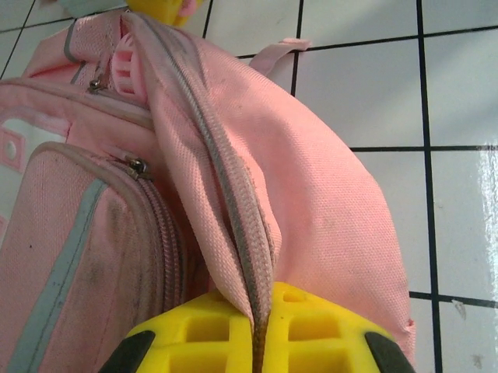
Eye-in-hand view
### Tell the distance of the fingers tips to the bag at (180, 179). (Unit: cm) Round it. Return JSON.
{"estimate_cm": 4}

